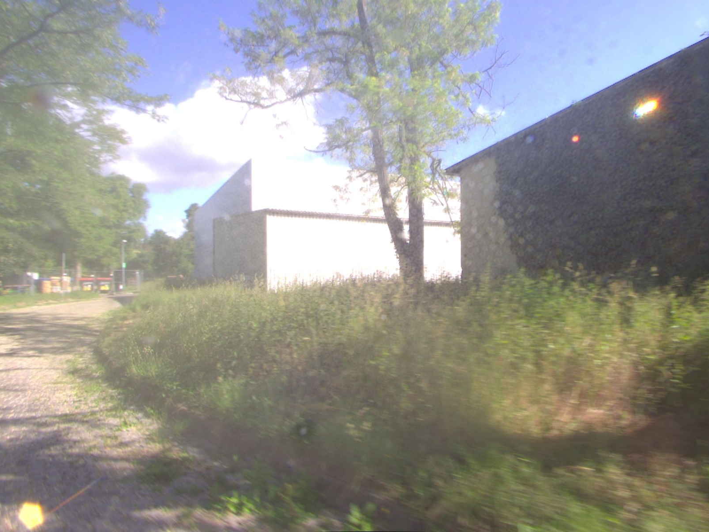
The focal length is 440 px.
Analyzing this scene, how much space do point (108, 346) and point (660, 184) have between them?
462 inches

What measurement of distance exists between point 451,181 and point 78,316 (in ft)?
50.1

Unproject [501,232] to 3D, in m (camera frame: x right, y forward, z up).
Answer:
(4.13, 12.07, 0.90)

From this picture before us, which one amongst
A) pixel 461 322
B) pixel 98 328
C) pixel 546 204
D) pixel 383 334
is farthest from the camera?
pixel 98 328

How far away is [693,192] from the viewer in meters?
7.90

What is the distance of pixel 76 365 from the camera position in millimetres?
7951

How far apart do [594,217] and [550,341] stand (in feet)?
22.1

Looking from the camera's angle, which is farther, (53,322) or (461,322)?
(53,322)

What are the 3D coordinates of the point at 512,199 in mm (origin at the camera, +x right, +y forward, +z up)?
(4280, 11627, 1726)

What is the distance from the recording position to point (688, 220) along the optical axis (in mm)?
7766

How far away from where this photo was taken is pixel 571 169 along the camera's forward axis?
33.2 feet

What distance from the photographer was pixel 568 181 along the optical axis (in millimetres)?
10157

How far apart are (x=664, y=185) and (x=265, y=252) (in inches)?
650

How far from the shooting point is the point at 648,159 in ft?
27.9

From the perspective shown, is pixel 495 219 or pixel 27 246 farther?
pixel 27 246

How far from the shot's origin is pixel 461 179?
44.4 feet

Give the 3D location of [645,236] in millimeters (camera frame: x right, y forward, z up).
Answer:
(5774, 8459, 553)

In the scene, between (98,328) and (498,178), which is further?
(98,328)

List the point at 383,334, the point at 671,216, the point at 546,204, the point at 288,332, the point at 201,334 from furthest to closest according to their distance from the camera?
1. the point at 546,204
2. the point at 671,216
3. the point at 201,334
4. the point at 288,332
5. the point at 383,334

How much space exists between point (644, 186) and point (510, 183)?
3.61 m

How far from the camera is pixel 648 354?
4.31 meters

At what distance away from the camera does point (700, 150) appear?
25.0 feet

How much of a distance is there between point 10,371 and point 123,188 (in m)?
80.4
